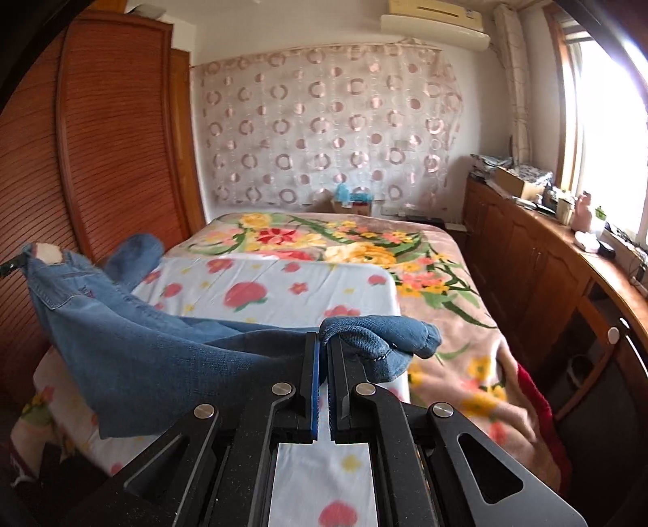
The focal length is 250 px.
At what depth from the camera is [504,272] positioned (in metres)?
1.312

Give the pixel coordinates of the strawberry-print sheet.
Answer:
(284, 292)

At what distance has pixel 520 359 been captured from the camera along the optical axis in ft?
3.436

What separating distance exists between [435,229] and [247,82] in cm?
193.9

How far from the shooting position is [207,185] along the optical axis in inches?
89.71

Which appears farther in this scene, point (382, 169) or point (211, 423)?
point (382, 169)

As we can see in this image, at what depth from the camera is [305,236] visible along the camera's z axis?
126.1cm

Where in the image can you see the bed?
[446, 284]

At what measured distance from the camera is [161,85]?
3.074ft

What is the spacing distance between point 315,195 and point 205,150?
116.5 centimetres

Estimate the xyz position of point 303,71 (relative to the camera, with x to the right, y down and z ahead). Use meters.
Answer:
(-0.154, -1.681, 1.597)

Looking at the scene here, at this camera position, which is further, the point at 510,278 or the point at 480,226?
the point at 480,226

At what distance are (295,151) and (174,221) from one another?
118.3 centimetres

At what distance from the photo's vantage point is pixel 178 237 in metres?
1.414

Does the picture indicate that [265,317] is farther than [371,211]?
No

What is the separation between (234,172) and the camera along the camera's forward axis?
85.39 inches

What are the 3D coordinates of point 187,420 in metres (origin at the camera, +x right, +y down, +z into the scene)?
(-0.040, 0.042, 0.061)

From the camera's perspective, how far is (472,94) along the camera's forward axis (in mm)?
1426

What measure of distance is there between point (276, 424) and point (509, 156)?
242.7 cm
